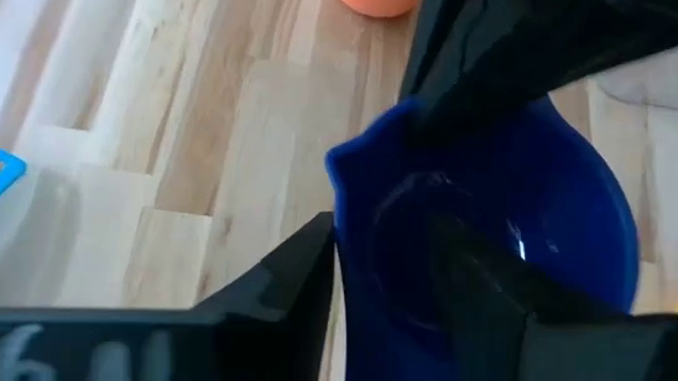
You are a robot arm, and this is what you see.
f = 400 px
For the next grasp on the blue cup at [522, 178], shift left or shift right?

My answer: right.

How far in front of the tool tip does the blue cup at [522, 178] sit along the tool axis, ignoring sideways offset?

0.9 inches along the approach axis.

